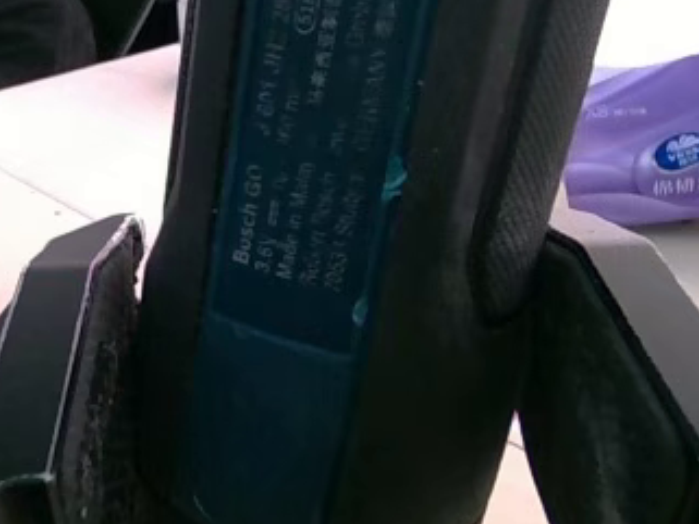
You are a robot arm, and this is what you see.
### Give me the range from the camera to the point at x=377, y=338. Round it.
7 cm

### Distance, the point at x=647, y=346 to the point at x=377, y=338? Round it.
2 cm

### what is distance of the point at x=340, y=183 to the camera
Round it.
7 cm

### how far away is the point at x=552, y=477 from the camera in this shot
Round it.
8 cm

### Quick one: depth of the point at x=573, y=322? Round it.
8 cm

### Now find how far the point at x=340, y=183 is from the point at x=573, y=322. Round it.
2 cm

